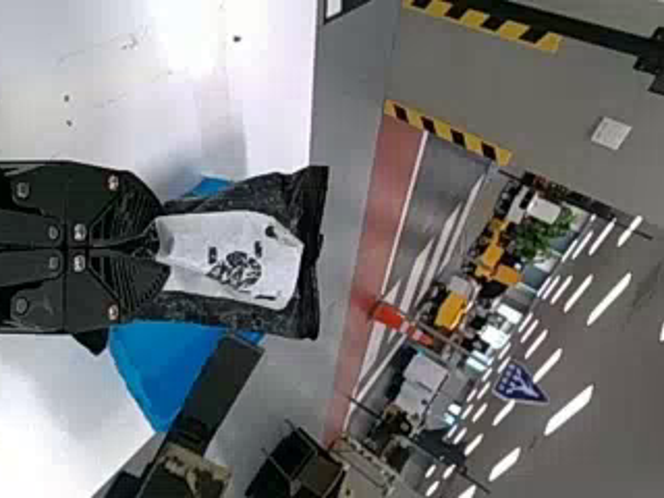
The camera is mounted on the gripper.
Q: What's the z-distance of the spot at pixel [542, 59] from the camera, in centimeters? Leave out the unit.
A: 211
Q: What's the z-distance of the spot at pixel [9, 382] from the camera, in centimeters? Leave out the unit.
A: 43
Q: What's the z-distance of the spot at pixel [615, 401] from the camera, in centimeters? Leave out the unit.
A: 501
Q: What's the z-distance of the spot at pixel [617, 455] from the camera, in centimeters? Leave out the unit.
A: 457
